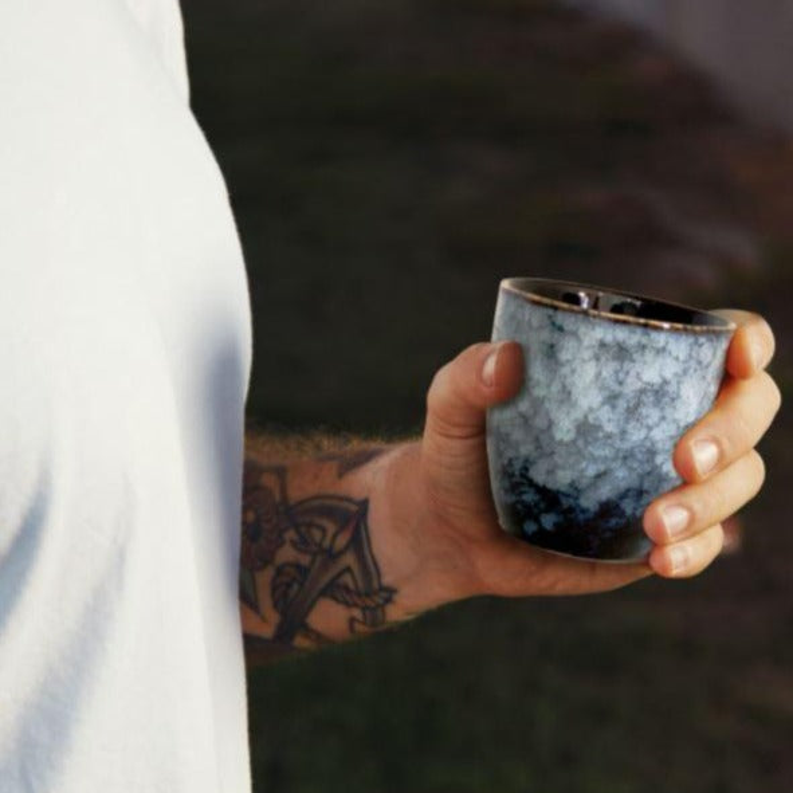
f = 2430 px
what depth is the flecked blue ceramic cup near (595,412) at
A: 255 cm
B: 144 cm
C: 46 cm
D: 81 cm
D
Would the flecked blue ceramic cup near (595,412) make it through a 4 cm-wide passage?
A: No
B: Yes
A
